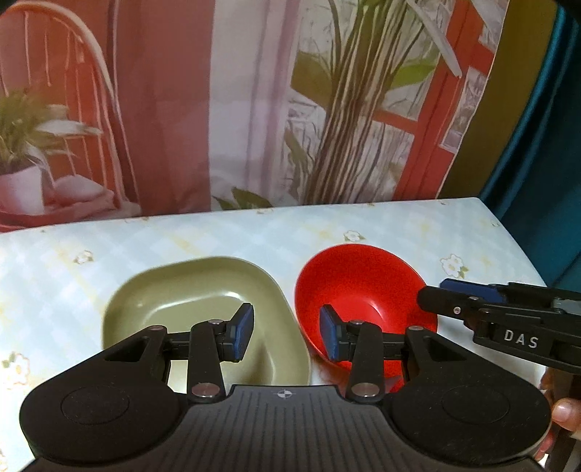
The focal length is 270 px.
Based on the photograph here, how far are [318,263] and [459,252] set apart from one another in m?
0.241

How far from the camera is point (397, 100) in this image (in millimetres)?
300

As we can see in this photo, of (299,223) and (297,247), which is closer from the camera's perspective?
(297,247)

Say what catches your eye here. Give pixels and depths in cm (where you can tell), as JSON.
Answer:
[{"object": "olive green dish", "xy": [188, 290], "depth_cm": 22.0}, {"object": "red bowl", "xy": [364, 287], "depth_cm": 23.8}, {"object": "teal curtain", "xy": [544, 146]}]

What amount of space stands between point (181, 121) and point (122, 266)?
182mm

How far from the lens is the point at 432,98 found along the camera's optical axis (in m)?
0.301

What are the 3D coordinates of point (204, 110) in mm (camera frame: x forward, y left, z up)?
(283, 94, 159)

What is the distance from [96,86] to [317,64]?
259 millimetres

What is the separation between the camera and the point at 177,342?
0.090 meters

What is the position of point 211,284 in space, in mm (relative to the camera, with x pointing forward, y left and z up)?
(226, 63, -34)

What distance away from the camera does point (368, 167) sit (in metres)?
0.376

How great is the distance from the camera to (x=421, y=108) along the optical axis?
1.023ft

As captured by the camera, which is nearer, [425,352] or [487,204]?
[425,352]

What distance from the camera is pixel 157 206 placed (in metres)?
0.375

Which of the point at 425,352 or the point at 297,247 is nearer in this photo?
the point at 425,352

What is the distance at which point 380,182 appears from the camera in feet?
1.290

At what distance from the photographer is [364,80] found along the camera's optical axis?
10.88 inches

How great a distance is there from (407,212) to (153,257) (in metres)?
0.339
